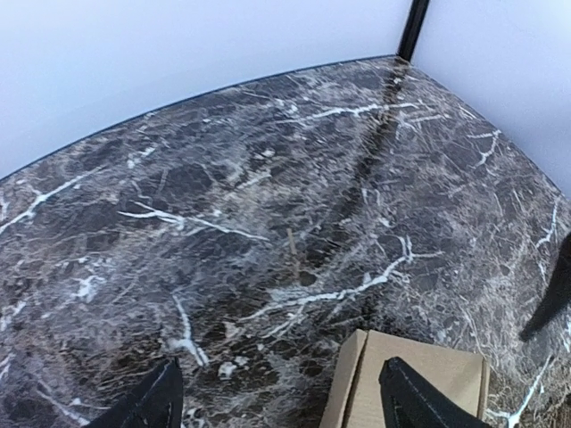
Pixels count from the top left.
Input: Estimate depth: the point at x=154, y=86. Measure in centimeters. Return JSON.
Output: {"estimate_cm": 42.6}
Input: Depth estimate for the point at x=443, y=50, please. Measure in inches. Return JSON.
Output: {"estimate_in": 22.2}
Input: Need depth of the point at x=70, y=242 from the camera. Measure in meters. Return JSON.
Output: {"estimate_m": 0.285}
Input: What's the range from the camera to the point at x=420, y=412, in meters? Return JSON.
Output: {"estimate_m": 0.061}
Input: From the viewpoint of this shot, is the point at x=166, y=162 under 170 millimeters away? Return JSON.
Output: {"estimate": false}
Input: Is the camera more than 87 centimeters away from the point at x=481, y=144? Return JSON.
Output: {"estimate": false}
